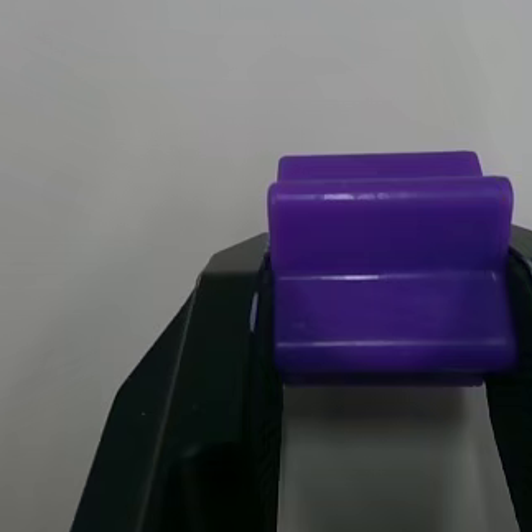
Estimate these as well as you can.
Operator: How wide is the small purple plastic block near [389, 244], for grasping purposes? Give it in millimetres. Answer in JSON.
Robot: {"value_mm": 29}
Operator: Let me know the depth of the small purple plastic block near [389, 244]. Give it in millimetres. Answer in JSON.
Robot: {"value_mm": 80}
